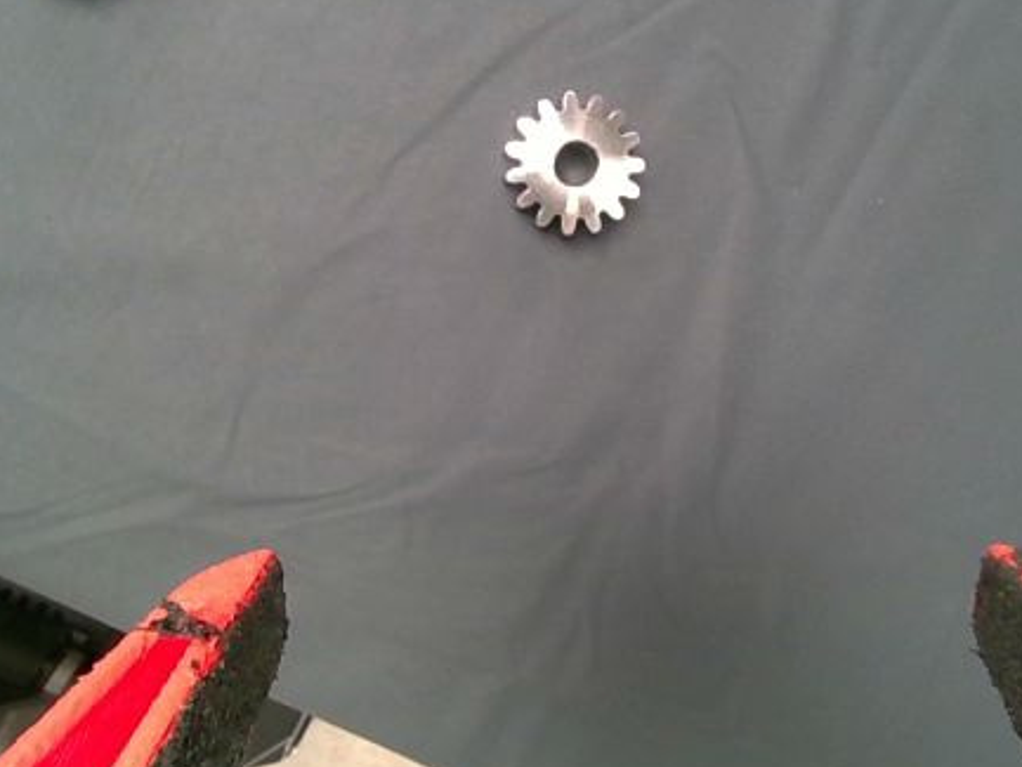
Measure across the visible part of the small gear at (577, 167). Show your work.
Physical span ≈ 4.7 cm
Endpoints: (534, 119), (622, 218)
Apparent span = √((622 - 534)² + (218 - 119)²) = 132 px
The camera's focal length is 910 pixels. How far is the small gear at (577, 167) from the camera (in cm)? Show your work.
Distance = focal length · physical span / apparent span = 910 · 4.7 / 132 = 32.4 cm
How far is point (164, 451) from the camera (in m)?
0.35
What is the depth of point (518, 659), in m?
0.38
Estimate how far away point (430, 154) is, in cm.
34.4
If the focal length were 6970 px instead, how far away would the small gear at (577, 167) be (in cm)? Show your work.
Distance = focal length · physical span / apparent span = 6970 · 4.7 / 132 = 248.2 cm
